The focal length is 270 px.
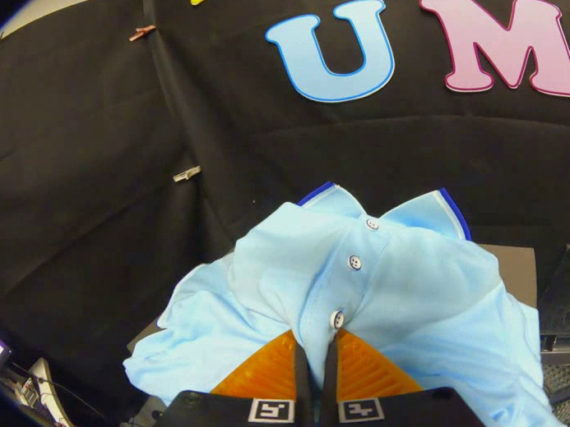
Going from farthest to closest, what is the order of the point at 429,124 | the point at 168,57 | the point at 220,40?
1. the point at 168,57
2. the point at 220,40
3. the point at 429,124

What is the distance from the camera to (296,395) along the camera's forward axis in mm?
77

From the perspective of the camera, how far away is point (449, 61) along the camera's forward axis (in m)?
0.423

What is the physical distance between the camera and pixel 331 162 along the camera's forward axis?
2.458 ft

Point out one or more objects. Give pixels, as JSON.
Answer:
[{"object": "light blue polo shirt", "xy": [396, 296]}, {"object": "grey panel", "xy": [515, 264]}]

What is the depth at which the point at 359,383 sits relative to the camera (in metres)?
0.082

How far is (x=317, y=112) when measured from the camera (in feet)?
2.196

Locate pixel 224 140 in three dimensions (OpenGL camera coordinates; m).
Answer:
(-0.216, 0.286, -0.889)

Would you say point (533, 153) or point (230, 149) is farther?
point (230, 149)

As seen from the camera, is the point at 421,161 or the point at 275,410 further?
the point at 421,161

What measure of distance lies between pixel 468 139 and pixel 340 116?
1.089 ft

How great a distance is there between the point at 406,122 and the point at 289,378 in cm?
65.3

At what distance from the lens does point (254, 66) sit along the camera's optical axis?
2.160 ft

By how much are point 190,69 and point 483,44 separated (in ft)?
2.841

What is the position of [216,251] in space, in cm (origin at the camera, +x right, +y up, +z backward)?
(-27.9, -17.4, -105.9)

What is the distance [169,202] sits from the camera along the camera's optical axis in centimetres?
91.0

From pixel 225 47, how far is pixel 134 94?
1.220 ft

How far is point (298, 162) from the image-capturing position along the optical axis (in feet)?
2.633
